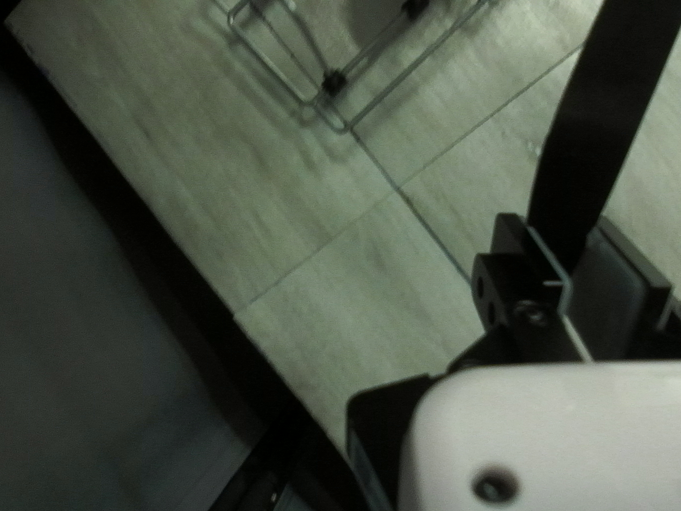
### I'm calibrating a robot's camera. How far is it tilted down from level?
79°

